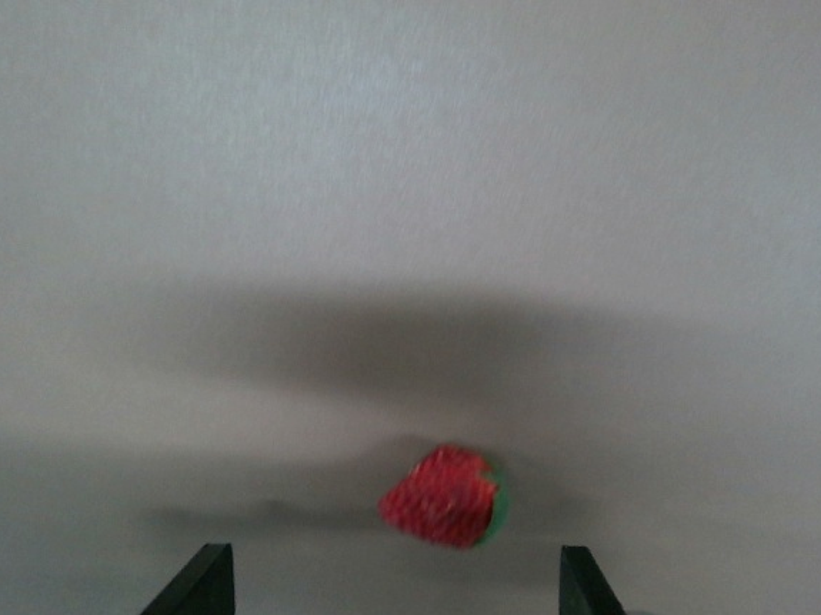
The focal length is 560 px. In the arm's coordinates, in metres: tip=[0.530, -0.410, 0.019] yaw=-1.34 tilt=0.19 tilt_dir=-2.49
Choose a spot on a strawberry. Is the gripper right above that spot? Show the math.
Strawberry: at (449, 502)
Going straight down, the gripper lands at: (397, 535)
Error right in the image: about 0.015 m
Error up in the image: about 0.013 m
Image right, in the arm's axes = (cos(yaw), sin(yaw)) = (cos(-1.34), sin(-1.34)) = (0.229, -0.973)
Image up, in the arm's axes = (-sin(yaw), cos(yaw)) = (0.973, 0.229)
Move = error right * image right + error up * image up = 0.015 * (0.229, -0.973) + 0.013 * (0.973, 0.229) = (0.016, -0.012) m
Goal = tip + move = (0.530, -0.410) + (0.016, -0.012) = (0.546, -0.422) m
Length of the move = sqrt(0.016^2 + (-0.012)^2) = 0.02000 m
Lined up (within 0.02 m)? 0.02000 >= 0.02, so no
